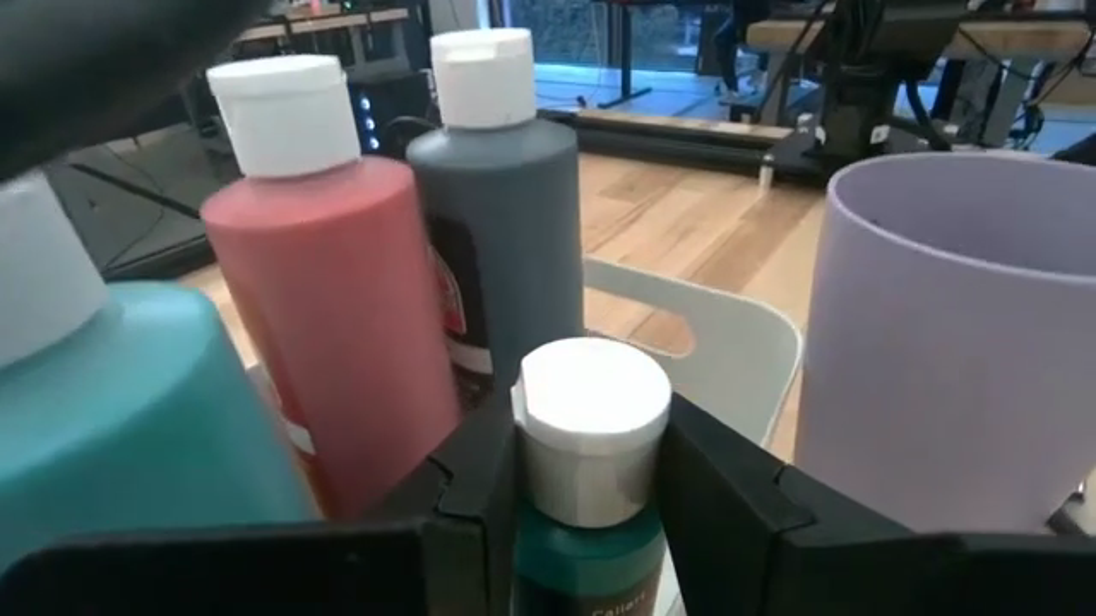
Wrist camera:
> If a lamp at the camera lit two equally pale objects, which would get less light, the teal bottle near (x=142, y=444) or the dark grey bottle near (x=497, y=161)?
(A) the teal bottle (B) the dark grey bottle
B
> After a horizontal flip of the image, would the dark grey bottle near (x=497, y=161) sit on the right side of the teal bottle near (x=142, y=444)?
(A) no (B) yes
A
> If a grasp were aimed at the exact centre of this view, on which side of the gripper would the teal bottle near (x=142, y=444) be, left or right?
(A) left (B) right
A
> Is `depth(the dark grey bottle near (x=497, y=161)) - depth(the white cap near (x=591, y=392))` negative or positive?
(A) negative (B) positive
B
